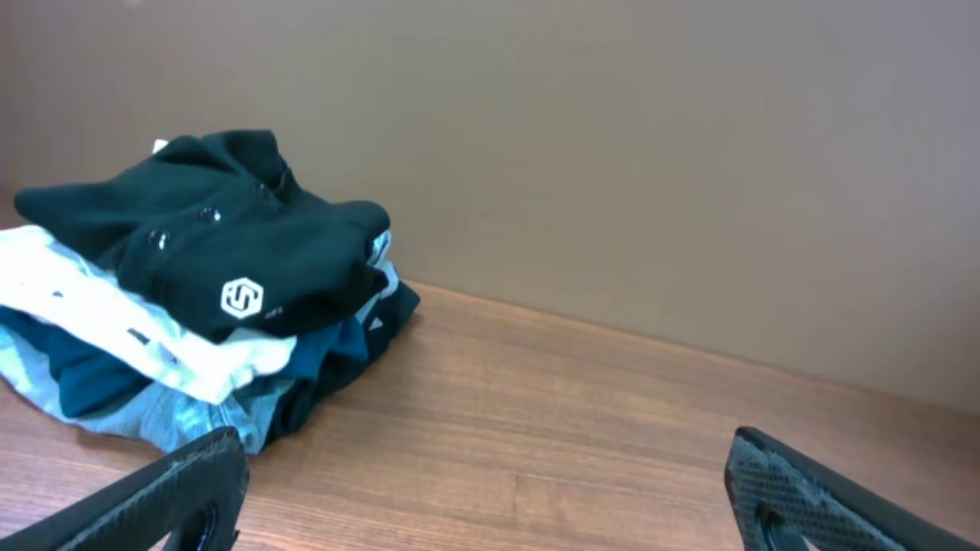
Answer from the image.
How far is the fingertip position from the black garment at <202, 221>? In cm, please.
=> It measures 28.7 cm.
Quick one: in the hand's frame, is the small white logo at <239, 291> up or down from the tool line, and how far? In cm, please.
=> The up/down offset of the small white logo at <239, 291> from the tool axis, in the gripper's own frame, is 6.3 cm down.
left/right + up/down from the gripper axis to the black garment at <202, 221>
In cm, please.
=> Aligning the claw with the black garment at <202, 221> in gripper coordinates takes 18.0 cm to the left and 3.2 cm down.
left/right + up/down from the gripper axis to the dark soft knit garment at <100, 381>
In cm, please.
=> You'd move 24.6 cm to the left and 12.4 cm down.
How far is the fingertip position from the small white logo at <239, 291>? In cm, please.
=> It measures 24.5 cm.
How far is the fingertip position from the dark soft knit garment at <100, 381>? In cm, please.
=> It measures 32.8 cm.
